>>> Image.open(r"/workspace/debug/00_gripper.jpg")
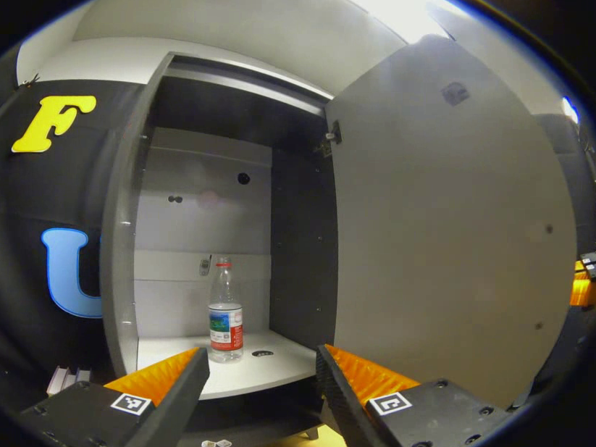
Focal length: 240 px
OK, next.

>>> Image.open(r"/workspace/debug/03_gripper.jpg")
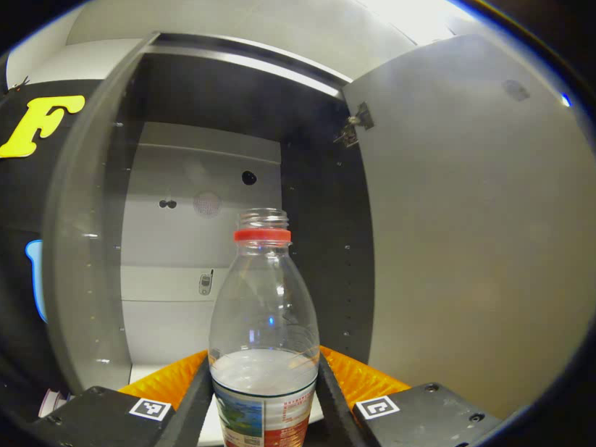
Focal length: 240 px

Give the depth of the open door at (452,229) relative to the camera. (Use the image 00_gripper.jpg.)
24.5 centimetres
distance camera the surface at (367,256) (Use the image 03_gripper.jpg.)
32.8 centimetres
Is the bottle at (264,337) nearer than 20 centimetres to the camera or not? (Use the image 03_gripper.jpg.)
yes
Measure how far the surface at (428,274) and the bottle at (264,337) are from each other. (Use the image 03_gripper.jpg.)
22.9 centimetres
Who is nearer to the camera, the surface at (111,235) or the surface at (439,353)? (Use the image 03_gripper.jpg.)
the surface at (439,353)
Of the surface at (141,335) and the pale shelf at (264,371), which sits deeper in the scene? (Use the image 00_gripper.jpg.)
the surface at (141,335)
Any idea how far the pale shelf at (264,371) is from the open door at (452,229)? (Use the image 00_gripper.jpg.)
38.8 centimetres
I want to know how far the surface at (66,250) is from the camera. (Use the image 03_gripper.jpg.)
10.8 centimetres
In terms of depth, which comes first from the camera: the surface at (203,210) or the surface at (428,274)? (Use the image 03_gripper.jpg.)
the surface at (428,274)
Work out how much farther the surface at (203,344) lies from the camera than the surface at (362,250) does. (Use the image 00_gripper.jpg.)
6.2 centimetres
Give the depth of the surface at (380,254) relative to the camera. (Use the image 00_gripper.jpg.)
33.7 centimetres
